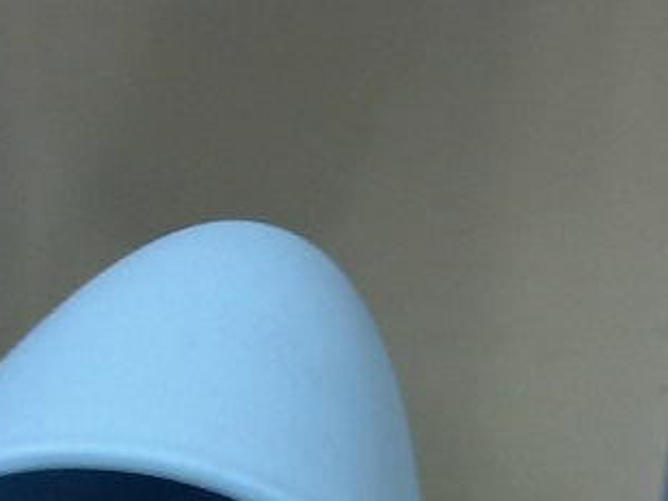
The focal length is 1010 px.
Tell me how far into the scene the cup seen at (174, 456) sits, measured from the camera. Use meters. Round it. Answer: approx. 0.11 m
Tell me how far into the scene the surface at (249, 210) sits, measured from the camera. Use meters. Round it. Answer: approx. 0.25 m
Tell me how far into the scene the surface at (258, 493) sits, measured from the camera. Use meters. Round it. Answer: approx. 0.11 m
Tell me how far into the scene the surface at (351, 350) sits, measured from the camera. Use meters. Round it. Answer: approx. 0.16 m
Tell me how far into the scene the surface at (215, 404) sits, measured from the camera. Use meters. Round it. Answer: approx. 0.12 m
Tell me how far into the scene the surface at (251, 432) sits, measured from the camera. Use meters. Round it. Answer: approx. 0.12 m
